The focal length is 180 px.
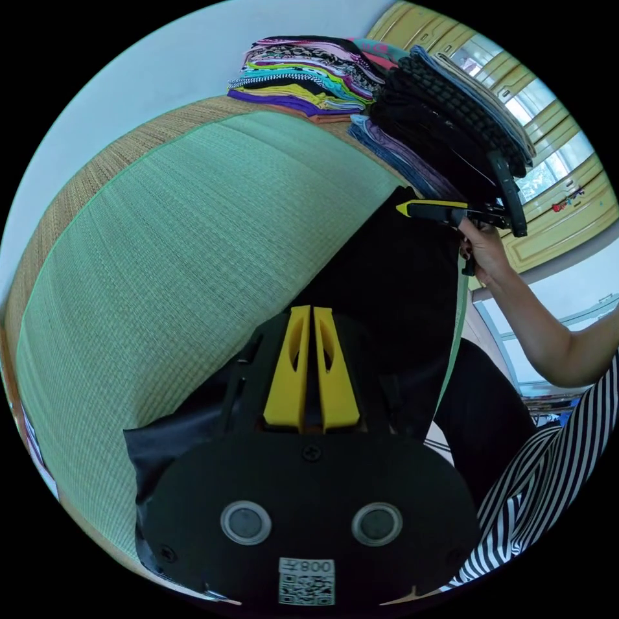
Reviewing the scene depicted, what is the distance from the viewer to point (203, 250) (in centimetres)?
27.9

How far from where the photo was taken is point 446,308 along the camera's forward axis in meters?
0.375

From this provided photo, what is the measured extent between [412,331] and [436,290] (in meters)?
0.147

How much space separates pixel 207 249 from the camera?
0.281m

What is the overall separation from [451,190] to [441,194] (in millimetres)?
44

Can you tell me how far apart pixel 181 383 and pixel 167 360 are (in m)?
0.042

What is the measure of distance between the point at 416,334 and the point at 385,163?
2.135 feet

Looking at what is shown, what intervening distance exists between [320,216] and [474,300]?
7.967 feet

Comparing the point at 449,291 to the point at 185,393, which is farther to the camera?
the point at 449,291

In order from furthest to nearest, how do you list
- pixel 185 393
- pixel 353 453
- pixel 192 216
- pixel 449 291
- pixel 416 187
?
pixel 416 187, pixel 449 291, pixel 192 216, pixel 185 393, pixel 353 453

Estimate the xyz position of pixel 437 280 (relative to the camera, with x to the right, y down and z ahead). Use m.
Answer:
(0.323, -0.076, 0.391)

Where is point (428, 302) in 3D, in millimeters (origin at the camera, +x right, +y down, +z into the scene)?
(268, -18, 362)

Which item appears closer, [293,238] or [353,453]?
[353,453]

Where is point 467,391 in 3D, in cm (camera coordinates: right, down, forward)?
(41.5, 21.0, 33.7)

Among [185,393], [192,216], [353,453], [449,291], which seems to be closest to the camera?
[353,453]

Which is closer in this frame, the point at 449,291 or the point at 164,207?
the point at 164,207

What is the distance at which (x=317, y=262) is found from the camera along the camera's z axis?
33.2cm

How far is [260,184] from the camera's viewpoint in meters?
0.346

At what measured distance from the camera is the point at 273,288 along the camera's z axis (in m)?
0.297

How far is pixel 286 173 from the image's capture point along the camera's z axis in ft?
1.227

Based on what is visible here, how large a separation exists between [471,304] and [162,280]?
271.4cm

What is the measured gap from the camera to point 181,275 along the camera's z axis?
260 mm

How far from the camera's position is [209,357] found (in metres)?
0.244
